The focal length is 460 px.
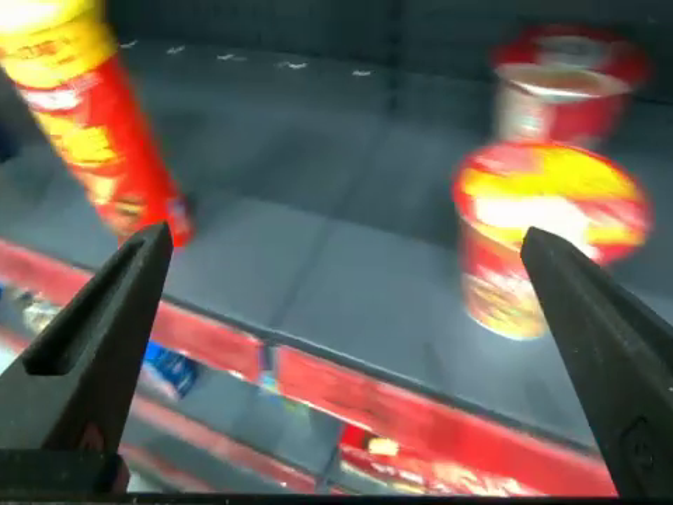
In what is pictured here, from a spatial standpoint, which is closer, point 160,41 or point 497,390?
point 497,390

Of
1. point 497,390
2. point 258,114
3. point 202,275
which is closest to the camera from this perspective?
point 497,390

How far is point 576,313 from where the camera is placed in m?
0.10

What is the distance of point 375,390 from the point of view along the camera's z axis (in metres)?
0.32

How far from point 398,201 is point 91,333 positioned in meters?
0.36

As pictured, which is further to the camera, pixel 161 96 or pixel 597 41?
pixel 161 96

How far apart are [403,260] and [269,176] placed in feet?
0.56

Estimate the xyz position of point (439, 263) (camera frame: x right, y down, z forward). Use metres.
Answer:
(0.083, 0.008, 0.377)

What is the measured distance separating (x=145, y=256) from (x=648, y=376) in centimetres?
10.3

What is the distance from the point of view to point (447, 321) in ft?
1.12

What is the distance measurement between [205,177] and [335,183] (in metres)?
0.14

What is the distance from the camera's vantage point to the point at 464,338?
33.1 centimetres

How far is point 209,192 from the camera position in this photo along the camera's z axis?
1.491 feet

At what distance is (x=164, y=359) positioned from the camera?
0.68 m

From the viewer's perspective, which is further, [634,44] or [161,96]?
[161,96]

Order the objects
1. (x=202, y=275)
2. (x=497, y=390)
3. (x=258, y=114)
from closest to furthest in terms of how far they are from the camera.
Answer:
(x=497, y=390) < (x=202, y=275) < (x=258, y=114)

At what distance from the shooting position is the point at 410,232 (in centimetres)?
40.2

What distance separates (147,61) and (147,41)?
0.03 m

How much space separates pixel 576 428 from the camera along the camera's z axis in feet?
0.93

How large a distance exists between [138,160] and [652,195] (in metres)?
0.43

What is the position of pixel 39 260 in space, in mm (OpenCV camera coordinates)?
(-279, 7, 419)

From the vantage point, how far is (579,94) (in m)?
0.37

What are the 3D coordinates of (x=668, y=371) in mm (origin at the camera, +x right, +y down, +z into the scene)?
(57, 21, 81)
